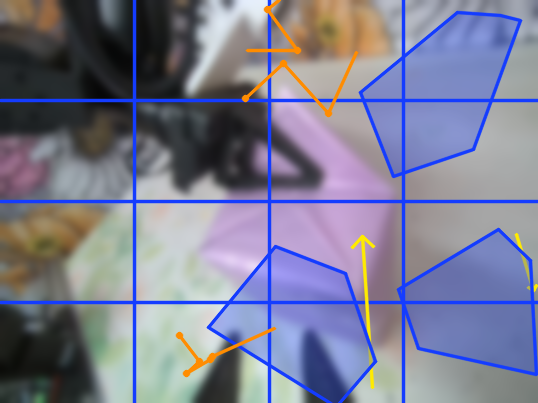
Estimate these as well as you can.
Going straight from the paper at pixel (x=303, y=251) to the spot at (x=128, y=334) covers 13.9 inches.
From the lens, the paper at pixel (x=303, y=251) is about 5.7 inches away.
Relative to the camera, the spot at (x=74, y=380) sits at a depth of 13.0 inches.
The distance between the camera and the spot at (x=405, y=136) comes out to 13.0 inches.
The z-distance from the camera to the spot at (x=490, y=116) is 11.6 inches.
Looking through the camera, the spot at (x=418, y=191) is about 11.0 inches away.
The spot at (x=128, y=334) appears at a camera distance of 13.7 inches.
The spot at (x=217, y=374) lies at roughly 2.6 inches from the camera.
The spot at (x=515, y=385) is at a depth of 6.5 inches.
